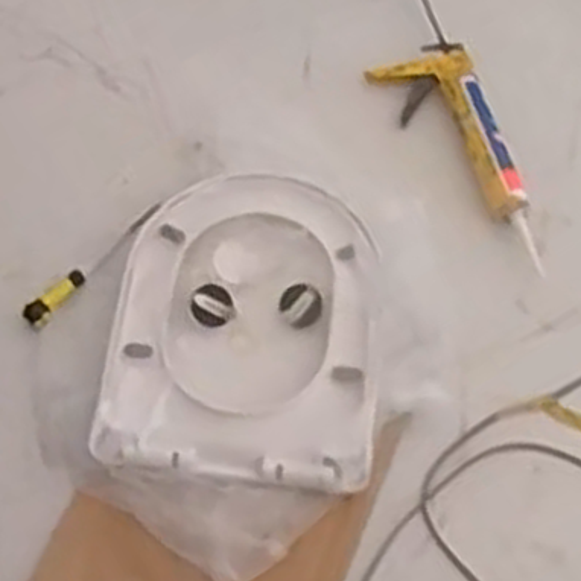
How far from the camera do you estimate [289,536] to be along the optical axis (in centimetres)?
137.2

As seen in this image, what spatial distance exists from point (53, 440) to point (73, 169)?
0.396 m

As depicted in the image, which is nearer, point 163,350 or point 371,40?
point 163,350

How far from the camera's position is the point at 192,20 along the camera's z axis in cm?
175.4

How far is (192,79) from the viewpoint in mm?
1695

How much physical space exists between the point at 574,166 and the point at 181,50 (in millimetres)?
587

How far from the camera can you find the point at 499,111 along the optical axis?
167.3 centimetres

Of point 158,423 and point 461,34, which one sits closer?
point 158,423

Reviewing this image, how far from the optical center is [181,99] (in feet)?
5.500

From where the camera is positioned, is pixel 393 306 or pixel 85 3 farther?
pixel 85 3

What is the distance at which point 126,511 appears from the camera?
4.546ft

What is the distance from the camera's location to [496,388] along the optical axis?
4.819 ft

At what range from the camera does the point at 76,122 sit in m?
1.656

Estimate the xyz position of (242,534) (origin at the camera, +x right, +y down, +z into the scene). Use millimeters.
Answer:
(-56, 280, 1370)

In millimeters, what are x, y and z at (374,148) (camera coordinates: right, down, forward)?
(117, -198, 1637)

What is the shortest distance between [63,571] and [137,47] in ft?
2.522

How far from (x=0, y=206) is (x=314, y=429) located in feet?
1.760

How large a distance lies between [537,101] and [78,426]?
792mm

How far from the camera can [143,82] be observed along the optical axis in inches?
66.74

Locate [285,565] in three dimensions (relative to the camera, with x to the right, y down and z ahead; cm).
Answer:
(-0.7, 31.1, 135.7)

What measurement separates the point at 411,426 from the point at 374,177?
1.182 ft
